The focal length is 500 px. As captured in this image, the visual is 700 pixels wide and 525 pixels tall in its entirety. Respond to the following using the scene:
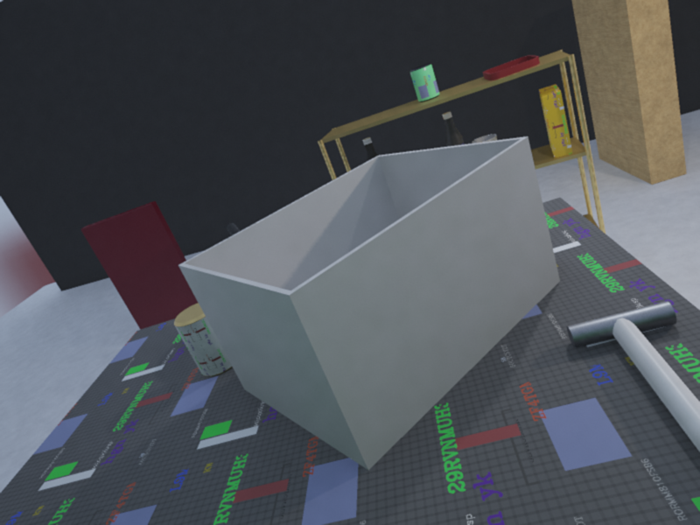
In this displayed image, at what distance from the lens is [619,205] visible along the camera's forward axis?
2565 mm

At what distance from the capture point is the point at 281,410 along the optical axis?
2.213 ft

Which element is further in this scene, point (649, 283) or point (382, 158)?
point (382, 158)

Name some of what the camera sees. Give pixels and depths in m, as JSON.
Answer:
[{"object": "hammer", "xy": [646, 357], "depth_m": 0.505}, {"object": "can", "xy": [201, 341], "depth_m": 0.813}]

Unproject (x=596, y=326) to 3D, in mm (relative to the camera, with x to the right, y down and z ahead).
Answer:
(282, 74, 575)

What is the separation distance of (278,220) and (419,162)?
9.75 inches

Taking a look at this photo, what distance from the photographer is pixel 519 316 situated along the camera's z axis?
67.8 centimetres

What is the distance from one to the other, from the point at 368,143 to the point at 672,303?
4.570 ft

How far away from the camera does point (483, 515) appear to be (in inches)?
17.29

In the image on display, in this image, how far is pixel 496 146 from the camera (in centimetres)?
69.1

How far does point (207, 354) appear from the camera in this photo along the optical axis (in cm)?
82.2

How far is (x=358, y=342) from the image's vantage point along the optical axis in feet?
1.673

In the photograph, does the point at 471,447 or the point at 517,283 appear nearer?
the point at 471,447

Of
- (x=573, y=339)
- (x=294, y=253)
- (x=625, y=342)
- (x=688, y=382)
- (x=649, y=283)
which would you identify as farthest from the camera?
(x=294, y=253)

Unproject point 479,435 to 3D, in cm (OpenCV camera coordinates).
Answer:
(13.5, 18.0, 52.3)

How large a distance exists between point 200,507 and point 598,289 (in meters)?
0.574

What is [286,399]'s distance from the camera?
2.064 feet

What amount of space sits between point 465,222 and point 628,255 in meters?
0.303
